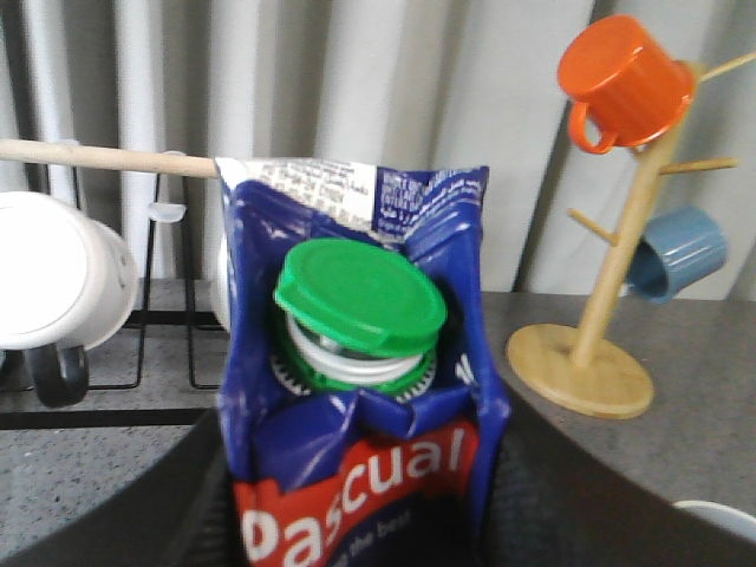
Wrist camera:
Q: Verify: width of the cup near <626, 88> > 38 millimetres? (yes/no)
A: yes
Q: How far does the cup near <626, 88> lie from the point of view of this shot, in mm? No need to be exact. Tell me briefly.
A: Its depth is about 387 millimetres.
